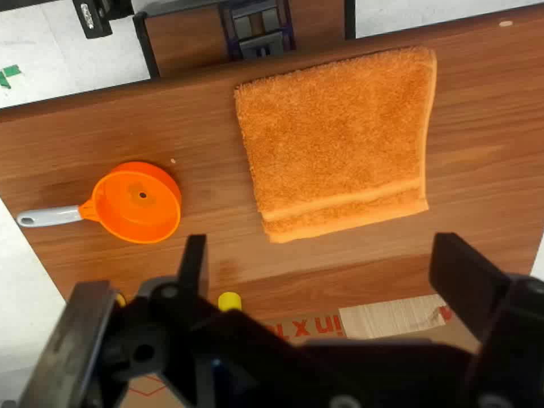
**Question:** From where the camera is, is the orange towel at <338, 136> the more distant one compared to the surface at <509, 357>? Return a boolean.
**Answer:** true

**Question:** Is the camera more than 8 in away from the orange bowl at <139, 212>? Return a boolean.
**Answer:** true

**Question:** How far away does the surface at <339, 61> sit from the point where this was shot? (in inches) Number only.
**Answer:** 14.8

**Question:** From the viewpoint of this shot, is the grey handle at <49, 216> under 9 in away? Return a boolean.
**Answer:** false

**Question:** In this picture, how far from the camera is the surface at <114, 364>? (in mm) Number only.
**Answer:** 107

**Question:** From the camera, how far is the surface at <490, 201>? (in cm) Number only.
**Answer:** 49.7

